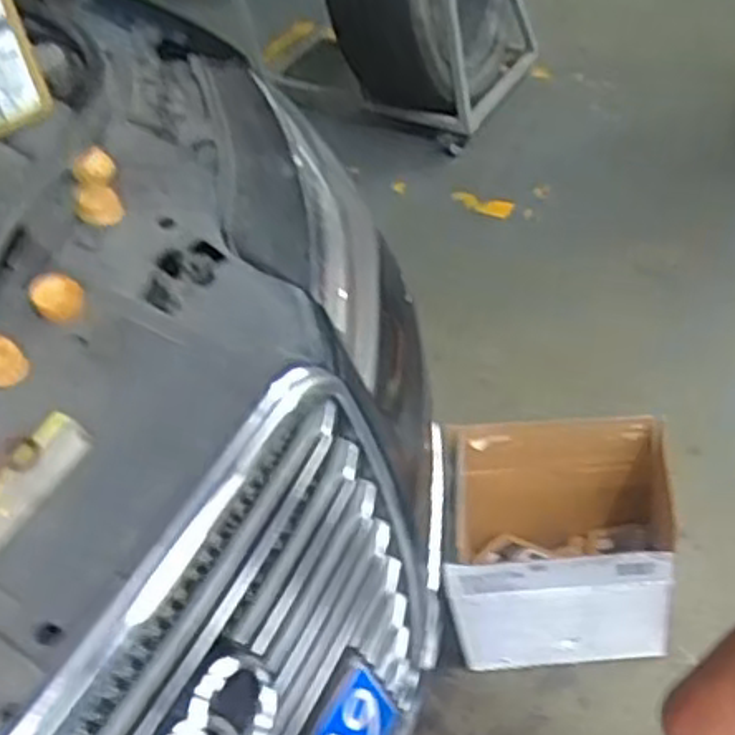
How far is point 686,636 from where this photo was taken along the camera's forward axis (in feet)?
4.83

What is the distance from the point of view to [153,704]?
2.589ft

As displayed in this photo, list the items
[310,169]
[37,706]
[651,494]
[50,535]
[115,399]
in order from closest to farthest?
[37,706]
[50,535]
[115,399]
[310,169]
[651,494]

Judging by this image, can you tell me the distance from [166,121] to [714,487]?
1.02 metres

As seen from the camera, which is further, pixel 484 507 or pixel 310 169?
pixel 484 507

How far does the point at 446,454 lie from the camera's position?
4.780 ft

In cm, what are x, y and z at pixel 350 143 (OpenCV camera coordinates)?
(-2.0, -50.4, 233.9)

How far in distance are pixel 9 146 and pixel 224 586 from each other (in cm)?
58.4

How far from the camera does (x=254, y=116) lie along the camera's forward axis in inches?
49.23

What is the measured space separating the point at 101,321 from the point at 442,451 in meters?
0.63

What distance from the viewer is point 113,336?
0.95 metres

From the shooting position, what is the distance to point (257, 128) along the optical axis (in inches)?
48.82

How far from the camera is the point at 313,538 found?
94.8 cm

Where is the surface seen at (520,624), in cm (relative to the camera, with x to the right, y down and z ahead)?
(23.7, 40.4, 139.8)

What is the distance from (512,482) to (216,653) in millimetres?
753

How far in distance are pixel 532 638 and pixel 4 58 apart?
3.301 feet

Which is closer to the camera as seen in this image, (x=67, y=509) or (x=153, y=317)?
(x=67, y=509)

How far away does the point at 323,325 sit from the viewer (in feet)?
3.40

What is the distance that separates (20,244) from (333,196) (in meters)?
0.41

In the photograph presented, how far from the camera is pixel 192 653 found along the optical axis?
0.82m

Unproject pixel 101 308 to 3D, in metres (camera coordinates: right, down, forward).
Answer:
(-0.240, -0.046, 0.966)

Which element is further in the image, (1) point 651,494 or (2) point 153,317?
(1) point 651,494

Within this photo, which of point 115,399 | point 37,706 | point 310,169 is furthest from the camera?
point 310,169
